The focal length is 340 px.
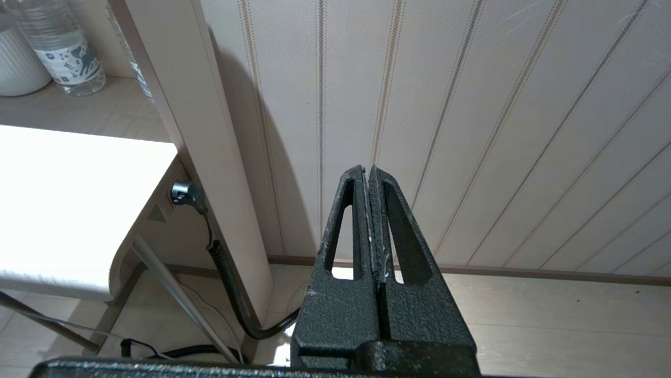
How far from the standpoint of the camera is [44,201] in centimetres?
40.7

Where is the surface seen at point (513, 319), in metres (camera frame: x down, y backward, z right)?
(0.411, -1.067, 0.564)

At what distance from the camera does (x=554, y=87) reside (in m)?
0.547

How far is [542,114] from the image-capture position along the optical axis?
23.13 inches

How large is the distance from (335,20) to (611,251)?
36.71 inches

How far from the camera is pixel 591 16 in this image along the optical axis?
46.3cm

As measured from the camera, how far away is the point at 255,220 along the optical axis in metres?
0.860

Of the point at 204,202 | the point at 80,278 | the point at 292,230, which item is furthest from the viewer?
the point at 292,230

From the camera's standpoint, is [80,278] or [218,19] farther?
[218,19]

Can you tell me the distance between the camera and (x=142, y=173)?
437 millimetres

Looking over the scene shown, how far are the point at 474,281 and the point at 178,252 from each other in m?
0.987

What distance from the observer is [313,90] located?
0.600 metres

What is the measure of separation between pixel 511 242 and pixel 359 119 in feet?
1.870

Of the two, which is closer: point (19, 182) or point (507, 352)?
point (19, 182)

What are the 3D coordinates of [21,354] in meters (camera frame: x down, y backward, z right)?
(0.470, -0.970, -0.899)

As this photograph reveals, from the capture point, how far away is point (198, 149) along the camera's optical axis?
482 millimetres

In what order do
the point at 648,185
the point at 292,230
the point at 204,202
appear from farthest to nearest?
the point at 292,230 → the point at 648,185 → the point at 204,202

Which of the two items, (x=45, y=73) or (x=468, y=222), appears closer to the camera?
(x=45, y=73)

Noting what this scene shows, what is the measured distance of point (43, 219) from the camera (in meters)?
0.392

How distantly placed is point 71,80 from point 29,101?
9.7 cm

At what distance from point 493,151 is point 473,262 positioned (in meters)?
0.445

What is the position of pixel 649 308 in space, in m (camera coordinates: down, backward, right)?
(0.382, -1.076, 1.004)

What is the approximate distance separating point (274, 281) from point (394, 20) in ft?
3.029
